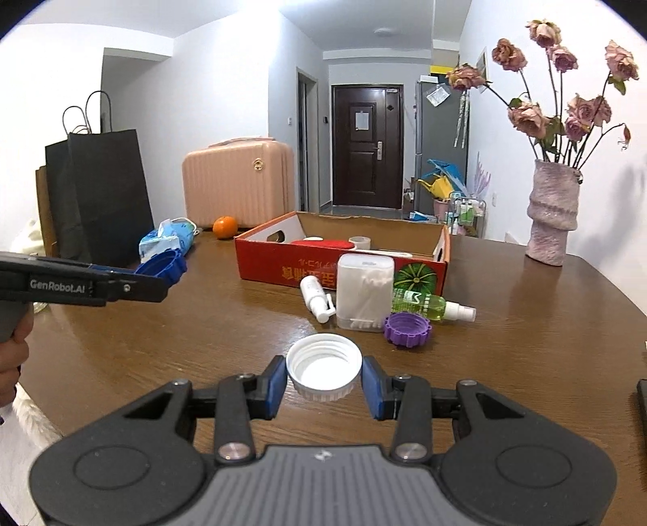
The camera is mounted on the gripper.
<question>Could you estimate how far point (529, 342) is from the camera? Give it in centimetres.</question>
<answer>30.8</answer>
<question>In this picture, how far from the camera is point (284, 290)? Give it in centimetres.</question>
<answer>44.9</answer>
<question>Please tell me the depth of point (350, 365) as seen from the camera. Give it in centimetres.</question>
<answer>14.0</answer>
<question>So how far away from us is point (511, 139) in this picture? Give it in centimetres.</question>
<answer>129.1</answer>
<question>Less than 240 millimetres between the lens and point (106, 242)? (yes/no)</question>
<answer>No.</answer>
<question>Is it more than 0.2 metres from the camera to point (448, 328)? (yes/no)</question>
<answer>Yes.</answer>
